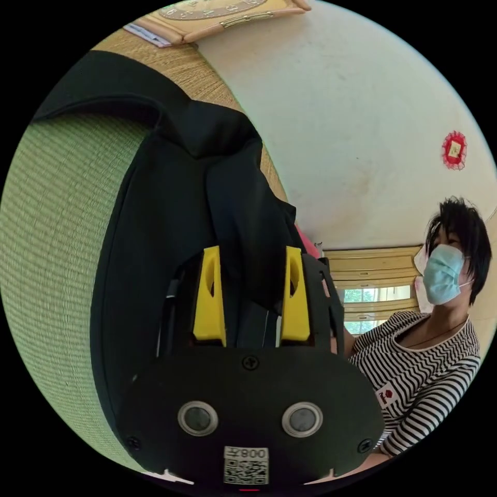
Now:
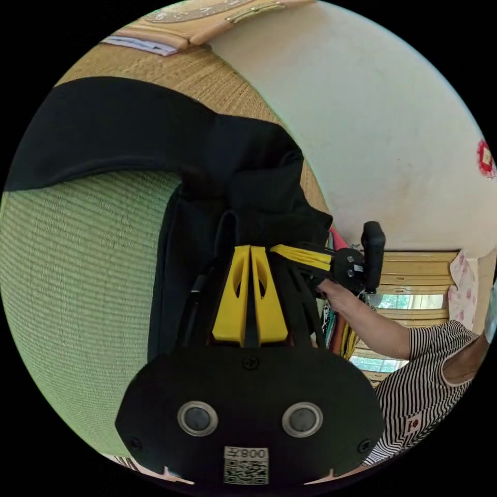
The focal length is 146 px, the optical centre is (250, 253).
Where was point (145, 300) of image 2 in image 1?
[94, 254]
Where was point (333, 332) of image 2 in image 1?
hidden
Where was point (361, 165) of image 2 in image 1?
[321, 162]
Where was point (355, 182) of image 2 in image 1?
[316, 179]
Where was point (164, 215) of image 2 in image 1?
[130, 167]
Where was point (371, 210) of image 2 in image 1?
[332, 207]
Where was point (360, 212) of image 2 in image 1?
[321, 209]
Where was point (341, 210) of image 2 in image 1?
[303, 209]
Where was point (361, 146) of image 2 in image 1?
[321, 143]
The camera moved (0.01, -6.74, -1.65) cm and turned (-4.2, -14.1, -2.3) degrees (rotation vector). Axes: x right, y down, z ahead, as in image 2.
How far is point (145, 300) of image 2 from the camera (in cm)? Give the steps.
Match in image 1: (94, 254)
Lens distortion: too large to triangulate
Depth ≈ 13.9 cm
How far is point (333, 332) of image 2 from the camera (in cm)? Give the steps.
Match in image 1: hidden, so can't triangulate
Depth ≈ 73.5 cm
